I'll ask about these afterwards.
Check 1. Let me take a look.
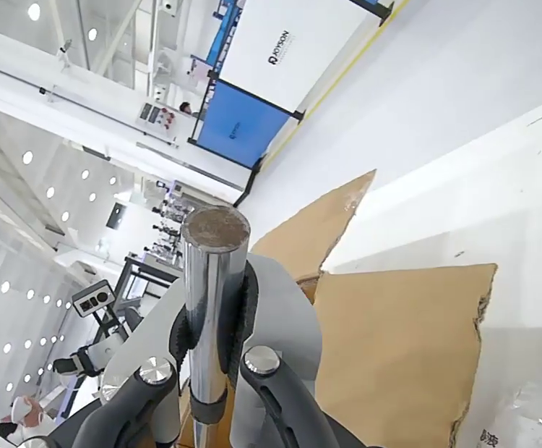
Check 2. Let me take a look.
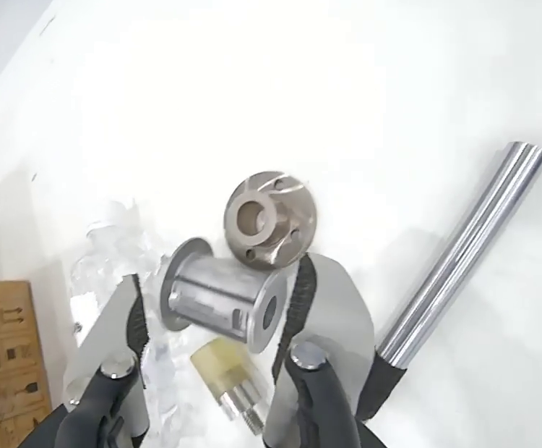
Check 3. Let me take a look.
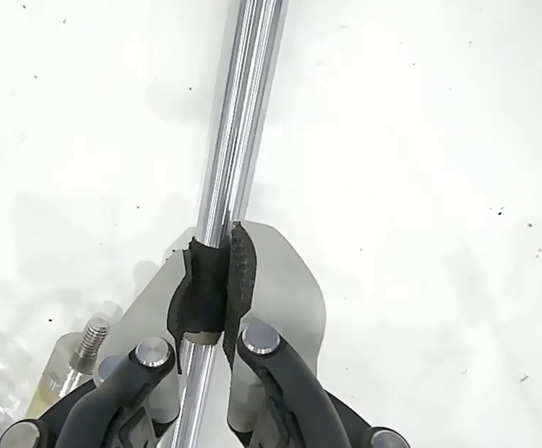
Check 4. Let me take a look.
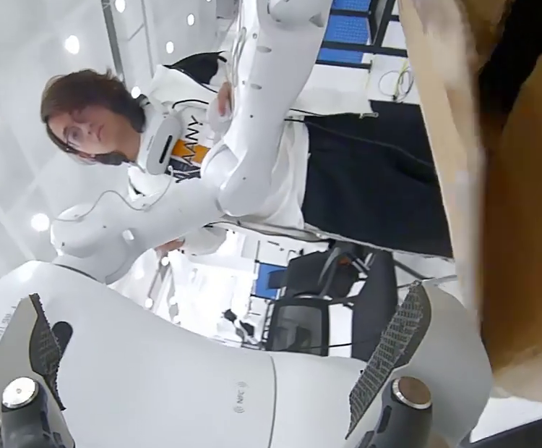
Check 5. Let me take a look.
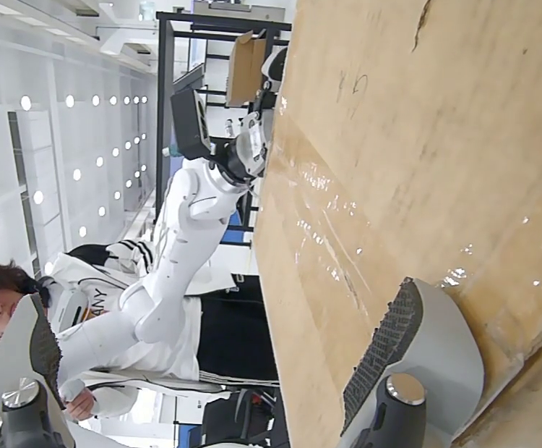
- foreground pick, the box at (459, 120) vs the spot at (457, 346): spot at (457, 346)
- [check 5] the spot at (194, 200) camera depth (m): 0.5
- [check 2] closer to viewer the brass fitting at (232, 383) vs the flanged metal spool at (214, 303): flanged metal spool
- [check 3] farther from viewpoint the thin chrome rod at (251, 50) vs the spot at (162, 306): thin chrome rod at (251, 50)
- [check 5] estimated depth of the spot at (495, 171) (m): 0.1
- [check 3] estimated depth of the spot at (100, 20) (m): 0.1
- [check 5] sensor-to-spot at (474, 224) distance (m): 0.1
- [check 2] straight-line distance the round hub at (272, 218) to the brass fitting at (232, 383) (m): 0.1
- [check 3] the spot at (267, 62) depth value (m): 0.1
